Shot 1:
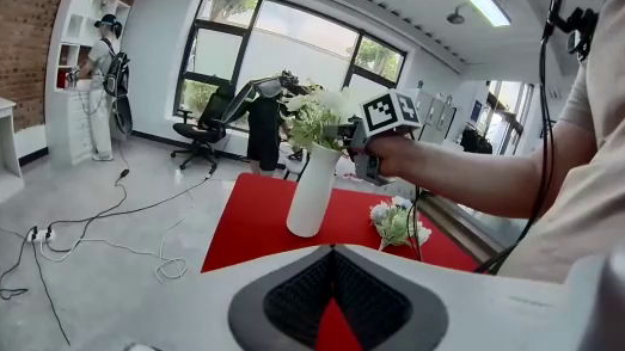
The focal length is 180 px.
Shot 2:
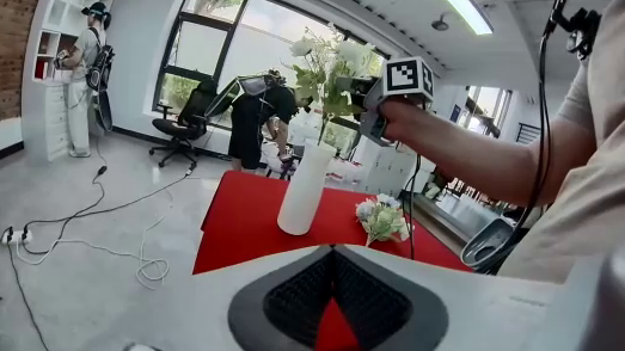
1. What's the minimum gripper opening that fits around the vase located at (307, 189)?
Close to 83 millimetres.
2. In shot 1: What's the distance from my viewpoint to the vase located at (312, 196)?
About 406 millimetres.
